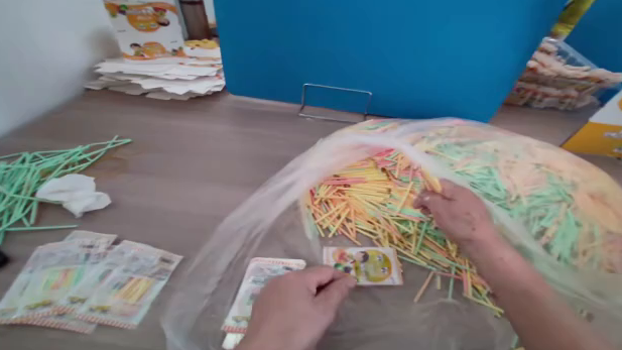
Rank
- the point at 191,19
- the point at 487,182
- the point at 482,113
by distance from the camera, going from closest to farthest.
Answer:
the point at 487,182 < the point at 482,113 < the point at 191,19

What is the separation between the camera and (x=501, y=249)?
11.61 inches

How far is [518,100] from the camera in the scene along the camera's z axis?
0.786 metres

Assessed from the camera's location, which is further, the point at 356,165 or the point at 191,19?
the point at 191,19

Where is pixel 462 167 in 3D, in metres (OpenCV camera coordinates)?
(0.244, -0.015, 0.476)

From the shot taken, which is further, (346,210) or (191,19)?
(191,19)

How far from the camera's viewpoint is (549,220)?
0.439 metres

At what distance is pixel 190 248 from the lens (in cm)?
47.5

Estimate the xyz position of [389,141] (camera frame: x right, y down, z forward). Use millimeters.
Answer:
(136, -75, 516)

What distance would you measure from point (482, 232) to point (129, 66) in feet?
2.598

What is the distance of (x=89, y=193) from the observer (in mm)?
523

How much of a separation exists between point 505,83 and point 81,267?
2.542 feet

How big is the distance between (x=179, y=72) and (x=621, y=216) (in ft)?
2.995

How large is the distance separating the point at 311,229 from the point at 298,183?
92mm

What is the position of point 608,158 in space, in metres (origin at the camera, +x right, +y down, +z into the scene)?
(0.676, -0.045, 0.622)

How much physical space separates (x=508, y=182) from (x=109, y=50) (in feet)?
3.032

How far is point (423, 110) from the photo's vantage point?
64.6cm

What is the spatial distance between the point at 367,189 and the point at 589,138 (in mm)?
514

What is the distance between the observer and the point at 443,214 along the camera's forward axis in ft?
1.072

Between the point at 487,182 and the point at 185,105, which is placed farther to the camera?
the point at 185,105

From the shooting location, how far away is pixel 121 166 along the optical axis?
0.592 m

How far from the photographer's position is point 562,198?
46.1cm

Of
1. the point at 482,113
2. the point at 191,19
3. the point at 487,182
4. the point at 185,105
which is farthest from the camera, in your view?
the point at 191,19
